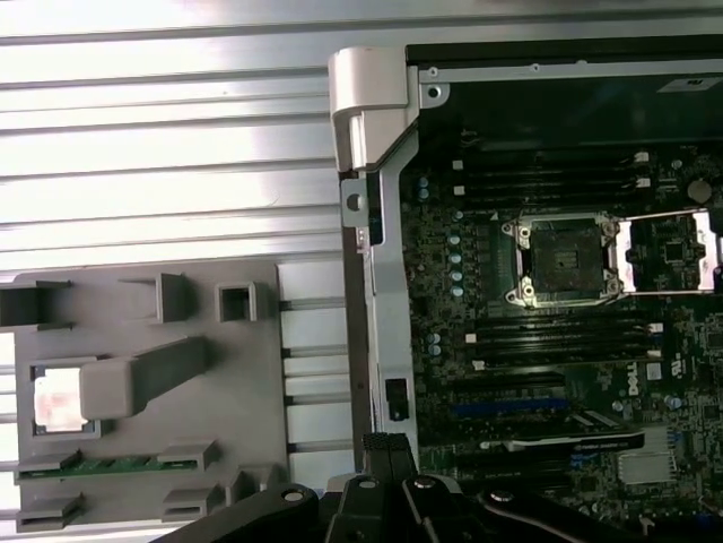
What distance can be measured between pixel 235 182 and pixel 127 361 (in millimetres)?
193

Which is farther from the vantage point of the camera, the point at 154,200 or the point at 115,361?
the point at 154,200

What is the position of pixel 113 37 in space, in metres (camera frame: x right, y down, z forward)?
(-0.212, -0.205, 0.382)

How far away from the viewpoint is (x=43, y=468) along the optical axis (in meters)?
0.339

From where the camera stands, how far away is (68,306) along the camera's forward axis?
0.368 m

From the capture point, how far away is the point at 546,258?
36.0cm

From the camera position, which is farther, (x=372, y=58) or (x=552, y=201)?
(x=552, y=201)

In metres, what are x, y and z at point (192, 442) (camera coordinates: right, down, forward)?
(-0.137, 0.137, 0.366)

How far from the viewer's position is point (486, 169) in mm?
361

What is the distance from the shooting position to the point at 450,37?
38.8 centimetres

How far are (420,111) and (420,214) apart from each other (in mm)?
148

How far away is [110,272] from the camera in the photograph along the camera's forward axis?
0.370 m

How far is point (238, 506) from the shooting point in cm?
9.9

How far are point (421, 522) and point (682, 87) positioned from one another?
286 mm

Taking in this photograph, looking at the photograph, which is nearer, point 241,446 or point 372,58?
point 372,58

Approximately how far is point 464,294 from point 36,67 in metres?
0.411

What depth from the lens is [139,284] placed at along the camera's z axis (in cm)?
37.0
